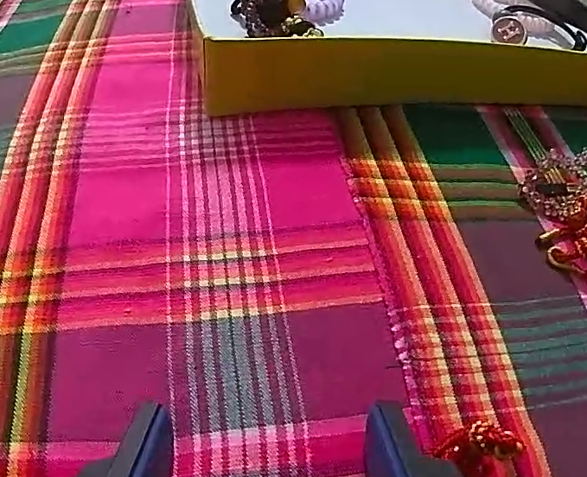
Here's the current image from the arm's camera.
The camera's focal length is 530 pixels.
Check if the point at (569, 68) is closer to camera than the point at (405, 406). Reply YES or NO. NO
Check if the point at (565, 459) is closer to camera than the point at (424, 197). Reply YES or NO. YES
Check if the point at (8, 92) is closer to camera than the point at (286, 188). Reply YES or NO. NO
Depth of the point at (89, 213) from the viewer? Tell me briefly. The camera is 0.165 metres from the point at (89, 213).
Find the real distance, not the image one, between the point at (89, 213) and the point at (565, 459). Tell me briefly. It comes to 0.163 metres.
